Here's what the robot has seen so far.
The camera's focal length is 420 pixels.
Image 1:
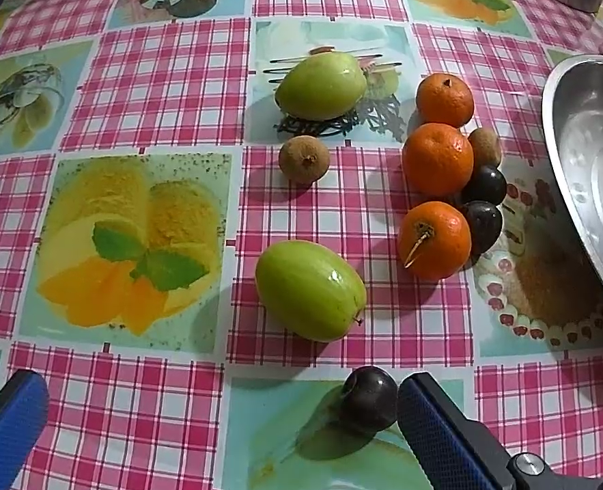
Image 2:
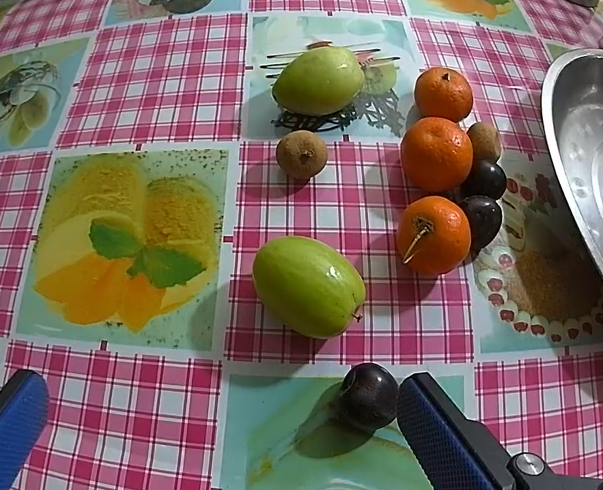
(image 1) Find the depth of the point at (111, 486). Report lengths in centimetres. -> 15.8
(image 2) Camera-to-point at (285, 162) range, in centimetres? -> 21.5
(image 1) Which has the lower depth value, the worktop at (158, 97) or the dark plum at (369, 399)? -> dark plum
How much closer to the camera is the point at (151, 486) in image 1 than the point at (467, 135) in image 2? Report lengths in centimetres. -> 4.9
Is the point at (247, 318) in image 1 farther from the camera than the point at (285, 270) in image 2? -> yes
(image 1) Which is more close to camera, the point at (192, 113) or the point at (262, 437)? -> point at (262, 437)
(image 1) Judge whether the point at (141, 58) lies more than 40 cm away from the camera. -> no
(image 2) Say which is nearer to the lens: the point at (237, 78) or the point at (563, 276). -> point at (563, 276)
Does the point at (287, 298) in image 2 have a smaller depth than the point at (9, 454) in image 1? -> no
